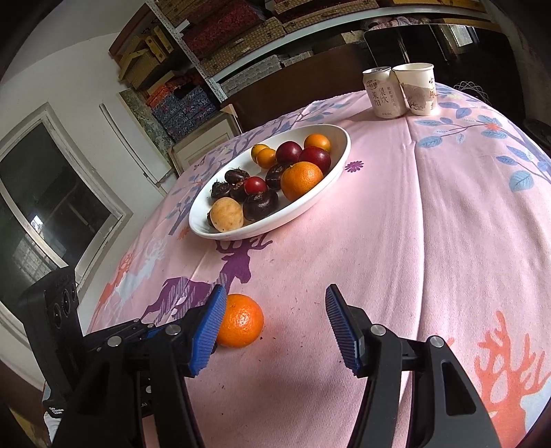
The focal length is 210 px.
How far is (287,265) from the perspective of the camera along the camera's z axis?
197 mm

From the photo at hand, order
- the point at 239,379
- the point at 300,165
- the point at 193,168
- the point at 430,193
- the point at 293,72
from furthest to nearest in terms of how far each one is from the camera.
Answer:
the point at 293,72
the point at 193,168
the point at 300,165
the point at 430,193
the point at 239,379

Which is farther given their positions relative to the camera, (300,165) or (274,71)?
(274,71)

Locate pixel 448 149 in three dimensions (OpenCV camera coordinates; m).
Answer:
(0.201, -0.100, 0.173)

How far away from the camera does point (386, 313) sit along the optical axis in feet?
0.39

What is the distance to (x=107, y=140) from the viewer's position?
997 mm

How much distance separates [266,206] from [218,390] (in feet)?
0.63

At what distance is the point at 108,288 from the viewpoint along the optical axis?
14.92 inches

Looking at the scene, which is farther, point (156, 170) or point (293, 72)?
point (156, 170)

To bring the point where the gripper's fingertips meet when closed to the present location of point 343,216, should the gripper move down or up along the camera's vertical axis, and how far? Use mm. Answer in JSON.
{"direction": "up", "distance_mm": 54}

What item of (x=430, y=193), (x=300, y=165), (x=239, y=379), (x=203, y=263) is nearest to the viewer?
(x=239, y=379)

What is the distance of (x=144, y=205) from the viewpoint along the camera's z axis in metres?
1.27

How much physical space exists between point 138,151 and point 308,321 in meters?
1.62

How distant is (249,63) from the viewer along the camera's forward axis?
0.94 m

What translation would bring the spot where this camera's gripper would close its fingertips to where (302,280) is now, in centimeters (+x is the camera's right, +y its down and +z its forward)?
(2.0, 0.2, 4.8)

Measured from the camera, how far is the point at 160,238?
0.40m

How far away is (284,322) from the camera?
0.517 feet

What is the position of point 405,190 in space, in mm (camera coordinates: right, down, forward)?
(126, -44, 178)

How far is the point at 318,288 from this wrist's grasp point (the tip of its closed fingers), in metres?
0.05

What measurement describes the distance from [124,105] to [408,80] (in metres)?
1.73

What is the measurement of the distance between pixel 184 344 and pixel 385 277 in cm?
13.4

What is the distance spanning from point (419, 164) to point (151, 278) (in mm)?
430

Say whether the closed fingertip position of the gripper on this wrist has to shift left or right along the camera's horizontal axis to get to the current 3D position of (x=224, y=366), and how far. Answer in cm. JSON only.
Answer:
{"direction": "left", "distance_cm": 4.5}

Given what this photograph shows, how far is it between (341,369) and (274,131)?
517 millimetres

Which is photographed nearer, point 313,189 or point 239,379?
point 239,379

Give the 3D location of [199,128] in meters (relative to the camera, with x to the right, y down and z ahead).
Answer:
(-0.508, -0.700, 1.206)

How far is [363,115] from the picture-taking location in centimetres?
33.8
